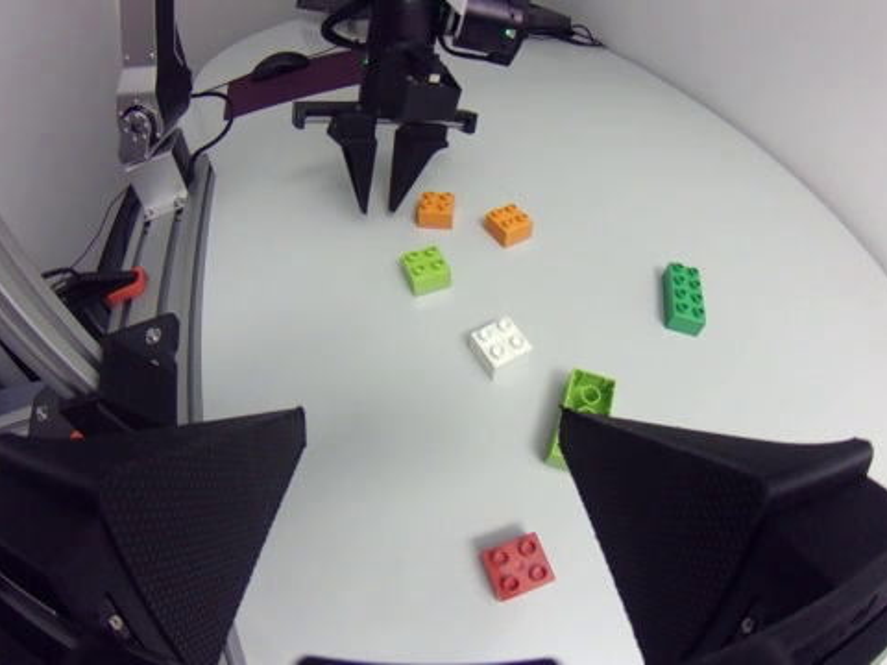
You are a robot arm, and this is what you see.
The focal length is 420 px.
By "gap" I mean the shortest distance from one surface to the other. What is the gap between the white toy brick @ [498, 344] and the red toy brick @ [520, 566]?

roughly 10.9 centimeters

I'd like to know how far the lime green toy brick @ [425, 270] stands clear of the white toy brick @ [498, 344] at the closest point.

roughly 5.6 centimeters

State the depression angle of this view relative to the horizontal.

roughly 54°

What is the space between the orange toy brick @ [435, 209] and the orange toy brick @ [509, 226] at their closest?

roughly 3.0 centimeters

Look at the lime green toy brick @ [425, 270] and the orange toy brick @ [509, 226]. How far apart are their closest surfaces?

roughly 6.1 centimeters

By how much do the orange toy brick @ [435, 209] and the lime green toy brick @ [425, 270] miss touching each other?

roughly 5.2 centimeters

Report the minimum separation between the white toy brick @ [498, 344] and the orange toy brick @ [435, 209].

roughly 12.5 centimeters

